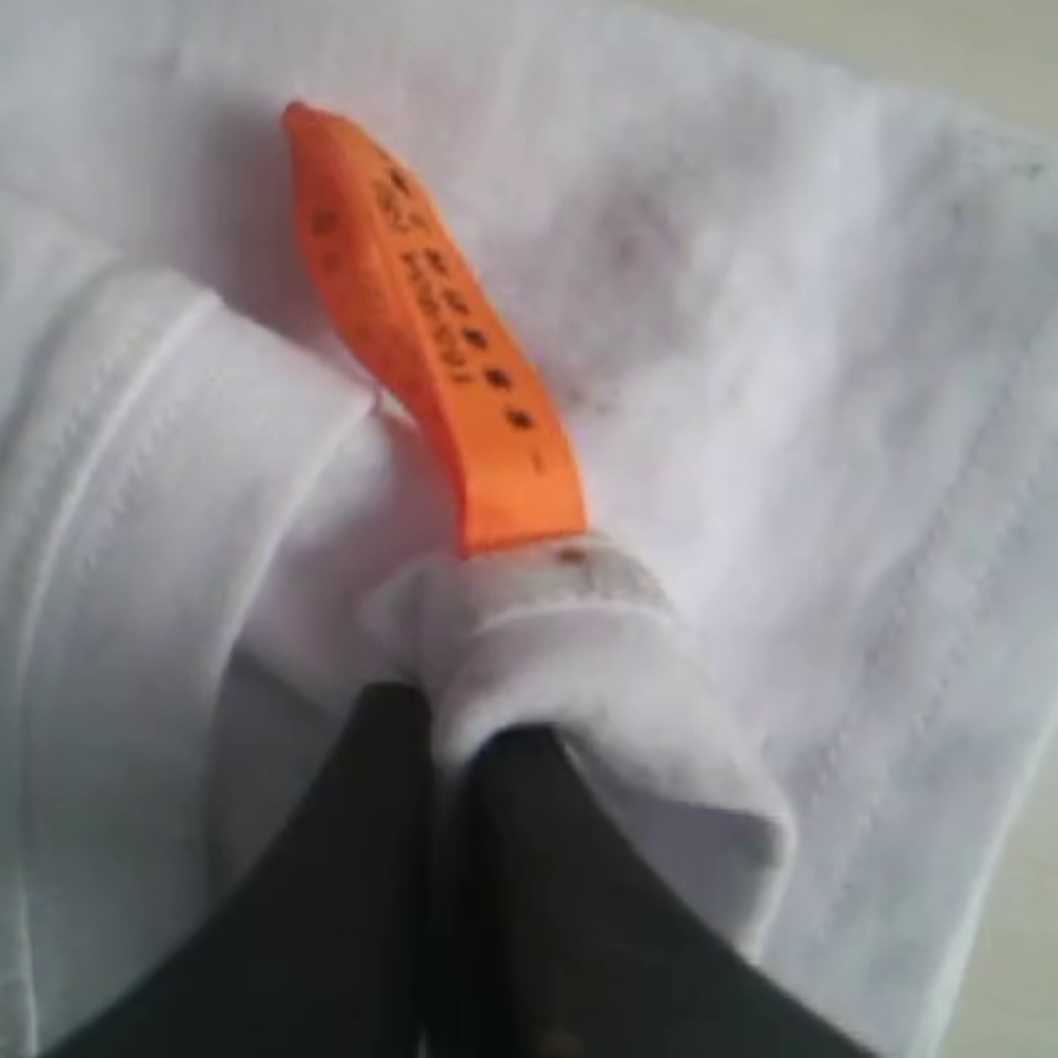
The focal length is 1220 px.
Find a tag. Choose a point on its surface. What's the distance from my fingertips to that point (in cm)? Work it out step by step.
Where the fingertips would meet: at (436, 759), depth ≈ 12.0 cm
Tag: at (404, 297), depth ≈ 12.0 cm
Ahead = object depth − fingertip depth = 12.0 − 12.0 = 0.0 cm
Right of the fingertips ≈ -0.3 cm
Down from the fingertips ≈ -4.5 cm
Total distance = √(ahead² + right² + down²) = √(0.0² + (-0.3)² + (-4.5)²) = 4.5 cm
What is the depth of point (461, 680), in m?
0.10
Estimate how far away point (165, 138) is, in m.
0.14
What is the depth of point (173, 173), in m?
0.14
